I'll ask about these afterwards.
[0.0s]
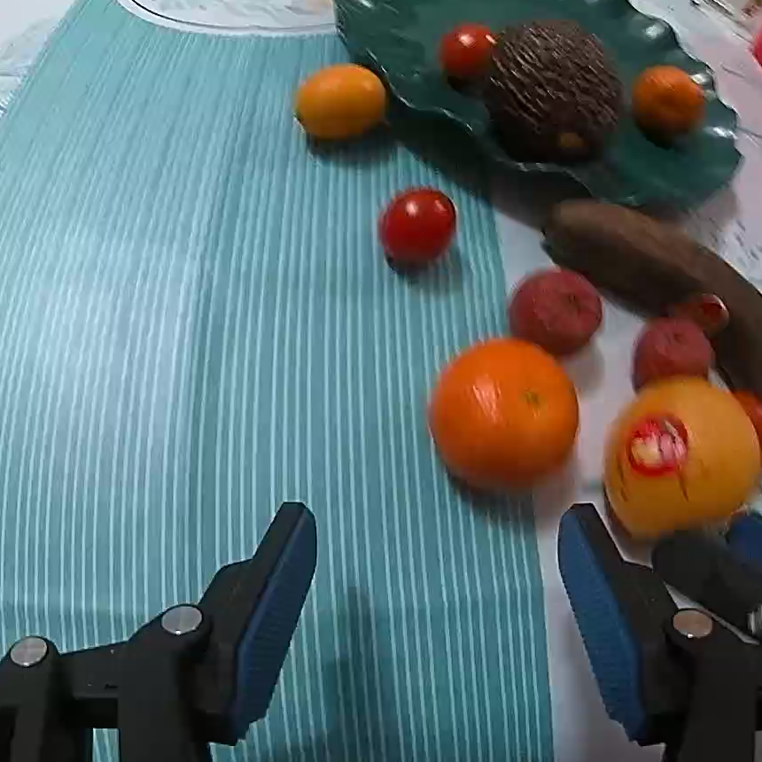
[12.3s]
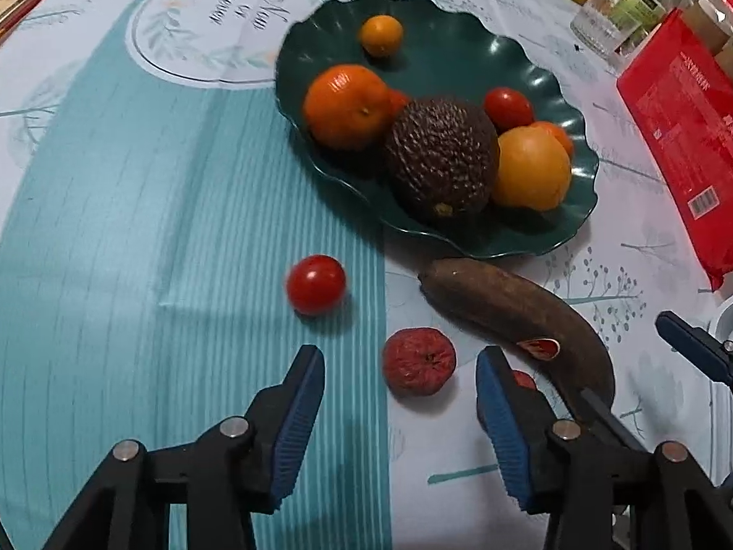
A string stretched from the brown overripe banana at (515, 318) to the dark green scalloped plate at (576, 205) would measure 4.4 inches.
